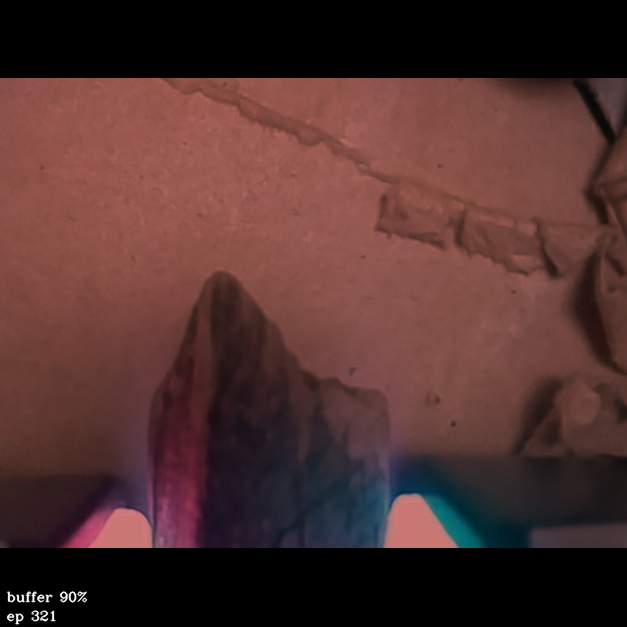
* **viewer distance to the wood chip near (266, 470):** 59mm.
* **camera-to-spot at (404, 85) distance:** 64mm.
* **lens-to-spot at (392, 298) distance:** 64mm.
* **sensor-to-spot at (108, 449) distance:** 59mm.
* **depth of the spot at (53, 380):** 58mm.
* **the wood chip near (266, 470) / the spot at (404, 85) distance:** 48mm.
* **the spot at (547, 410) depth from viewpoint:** 65mm.
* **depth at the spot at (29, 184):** 58mm.
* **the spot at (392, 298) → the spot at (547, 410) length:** 23mm.
